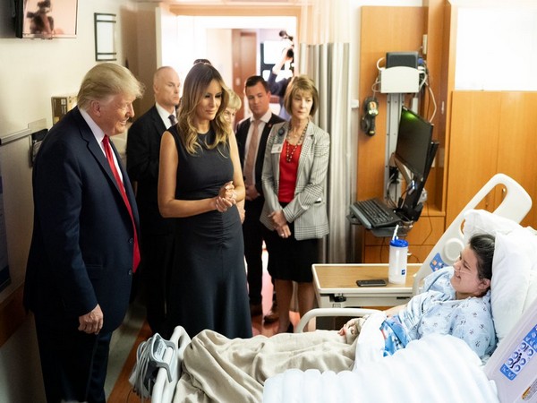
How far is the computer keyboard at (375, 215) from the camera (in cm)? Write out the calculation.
Opposite edges: (352, 213), (393, 208)
Physical span ~ 24.0 cm
Apparent span = sqrt((393 - 352)**2 + (213 - 208)**2) = 41 px
Focal length ~ 670 px
Distance = focal length * physical span / apparent span = 670 * 24.0 / 41 = 392.2 cm
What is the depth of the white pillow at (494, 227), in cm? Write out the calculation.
Opposite edges: (463, 237), (520, 225)
Physical span ~ 22.5 cm
Apparent span = sqrt((520 - 463)**2 + (237 - 225)**2) = 58 px
Distance = focal length * physical span / apparent span = 670 * 22.5 / 58 = 259.9 cm
